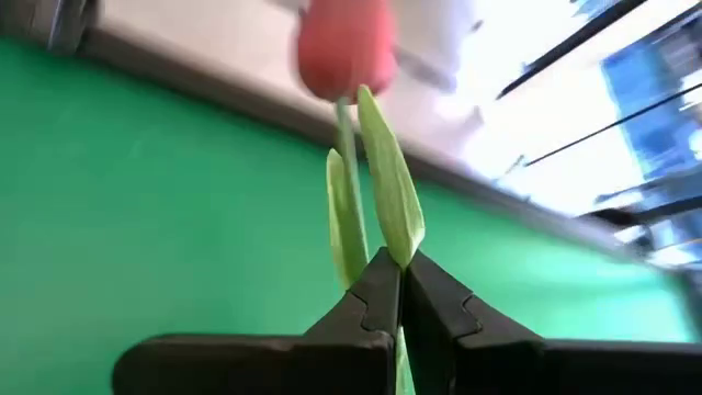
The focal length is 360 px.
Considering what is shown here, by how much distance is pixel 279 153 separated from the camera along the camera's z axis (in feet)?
0.80

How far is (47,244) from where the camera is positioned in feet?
0.53

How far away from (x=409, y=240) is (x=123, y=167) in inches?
6.68

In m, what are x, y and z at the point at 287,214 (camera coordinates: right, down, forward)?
(-0.044, 0.009, 0.233)

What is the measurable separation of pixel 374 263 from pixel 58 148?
0.588 feet

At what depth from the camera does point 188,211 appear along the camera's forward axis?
199 millimetres

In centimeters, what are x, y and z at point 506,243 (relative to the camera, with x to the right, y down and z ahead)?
(15.2, 4.2, 35.5)

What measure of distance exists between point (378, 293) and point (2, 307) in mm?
169

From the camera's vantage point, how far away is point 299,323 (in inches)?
8.41

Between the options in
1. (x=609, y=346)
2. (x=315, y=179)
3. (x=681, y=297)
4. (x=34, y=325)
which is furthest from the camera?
(x=681, y=297)

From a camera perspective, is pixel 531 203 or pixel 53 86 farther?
pixel 531 203

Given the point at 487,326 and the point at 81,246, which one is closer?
the point at 487,326

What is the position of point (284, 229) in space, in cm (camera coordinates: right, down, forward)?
(-4.5, 1.8, 22.8)

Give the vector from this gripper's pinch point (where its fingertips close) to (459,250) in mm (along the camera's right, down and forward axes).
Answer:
(82, 25, 203)

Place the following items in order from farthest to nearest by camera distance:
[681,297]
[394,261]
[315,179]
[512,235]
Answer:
[681,297] → [512,235] → [315,179] → [394,261]

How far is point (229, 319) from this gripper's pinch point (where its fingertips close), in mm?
122

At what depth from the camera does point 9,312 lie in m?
0.15

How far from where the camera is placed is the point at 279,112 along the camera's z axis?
249 mm

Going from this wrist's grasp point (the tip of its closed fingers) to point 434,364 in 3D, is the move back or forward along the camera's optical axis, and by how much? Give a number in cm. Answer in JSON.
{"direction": "back", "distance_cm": 4.6}

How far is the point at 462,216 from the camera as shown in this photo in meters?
0.33

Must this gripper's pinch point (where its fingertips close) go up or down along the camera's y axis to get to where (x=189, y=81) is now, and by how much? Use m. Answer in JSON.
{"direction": "up", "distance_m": 0.093}

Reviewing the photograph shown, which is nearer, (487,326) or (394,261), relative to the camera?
(487,326)

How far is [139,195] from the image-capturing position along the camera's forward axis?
0.19 m

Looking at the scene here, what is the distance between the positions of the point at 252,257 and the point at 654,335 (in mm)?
543

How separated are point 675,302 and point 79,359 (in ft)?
2.40

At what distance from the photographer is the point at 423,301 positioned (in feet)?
0.23

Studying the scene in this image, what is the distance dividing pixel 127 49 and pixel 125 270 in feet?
0.40
